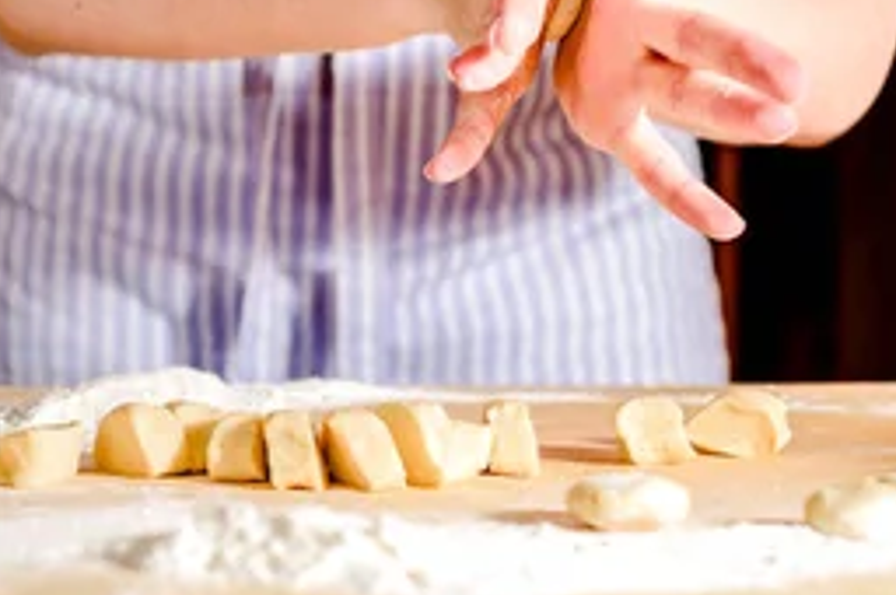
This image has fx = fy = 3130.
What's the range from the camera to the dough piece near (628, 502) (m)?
Around 1.11 meters
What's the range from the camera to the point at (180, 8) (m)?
Around 1.51 meters
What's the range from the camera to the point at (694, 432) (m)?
Around 1.26 meters
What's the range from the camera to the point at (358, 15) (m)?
Around 1.47 meters
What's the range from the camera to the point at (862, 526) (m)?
Around 1.10 meters
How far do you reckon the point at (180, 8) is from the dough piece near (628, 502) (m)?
Around 0.48 meters
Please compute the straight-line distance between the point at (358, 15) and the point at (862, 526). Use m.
Around 0.46 meters
